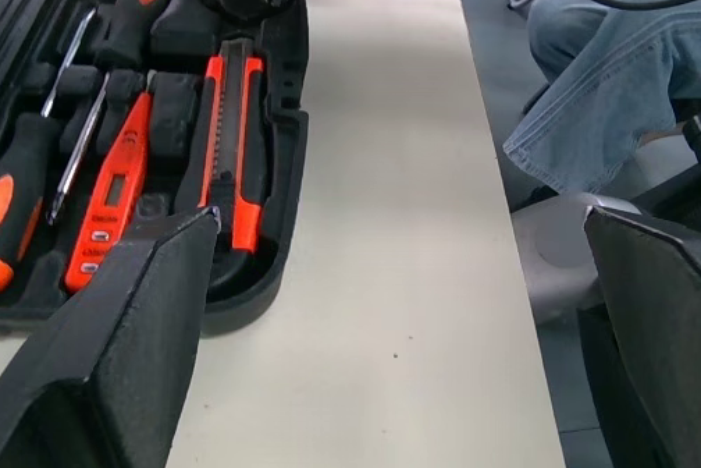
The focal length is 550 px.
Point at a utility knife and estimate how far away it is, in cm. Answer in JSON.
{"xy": [237, 148], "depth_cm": 24.3}
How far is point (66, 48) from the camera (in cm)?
28.4
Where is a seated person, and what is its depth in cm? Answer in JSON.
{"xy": [637, 42], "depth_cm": 77.3}
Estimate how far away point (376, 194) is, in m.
0.263
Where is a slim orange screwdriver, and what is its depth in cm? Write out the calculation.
Location: (109, 197)
Opposite edges: (95, 186), (135, 201)
Apparent span = sqrt((135 - 95)^2 + (201 - 186)^2) = 43 px
Real span: about 1.7 cm
Distance from the camera = focal length * real span / apparent span = 550 * 1.7 / 43 = 21.7 cm
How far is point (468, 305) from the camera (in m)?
0.232
